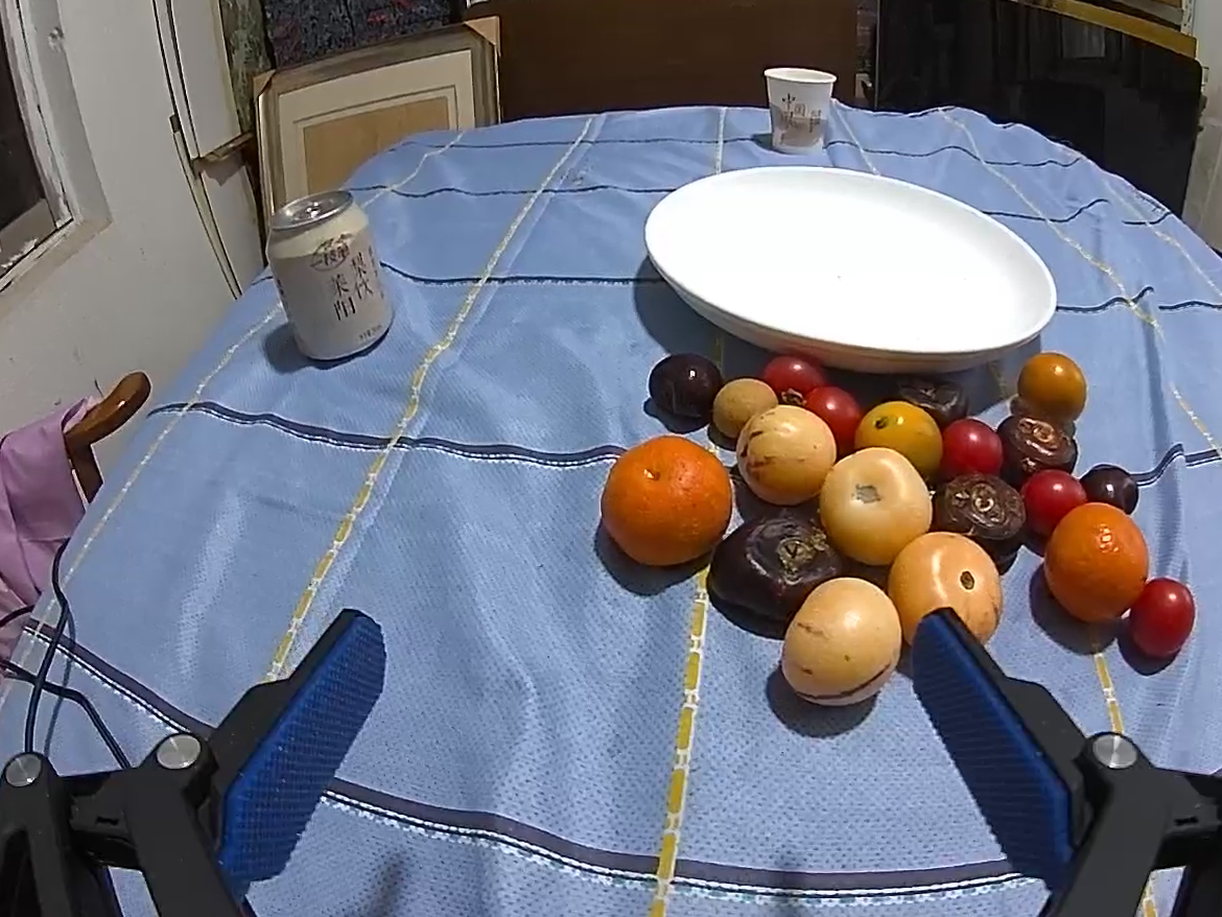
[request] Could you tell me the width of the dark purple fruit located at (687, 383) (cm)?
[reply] 3.1 centimeters
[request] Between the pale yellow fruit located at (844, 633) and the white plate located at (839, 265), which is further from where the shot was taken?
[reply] The white plate
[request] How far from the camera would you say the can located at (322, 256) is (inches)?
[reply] 12.2 inches
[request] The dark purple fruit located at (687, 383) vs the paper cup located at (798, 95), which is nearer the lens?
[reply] The dark purple fruit
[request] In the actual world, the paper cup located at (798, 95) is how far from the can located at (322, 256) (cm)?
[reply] 47.4 centimeters
